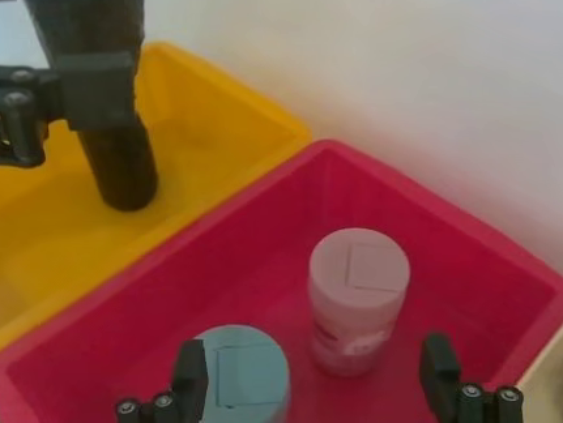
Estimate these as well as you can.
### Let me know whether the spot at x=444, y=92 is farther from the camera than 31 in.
no

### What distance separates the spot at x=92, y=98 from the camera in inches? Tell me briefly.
Roughly 5.3 in from the viewpoint.

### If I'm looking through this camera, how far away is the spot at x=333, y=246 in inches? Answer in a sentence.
It's 10.4 in away.

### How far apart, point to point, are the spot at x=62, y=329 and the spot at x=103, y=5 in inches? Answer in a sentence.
They're about 6.7 in apart.

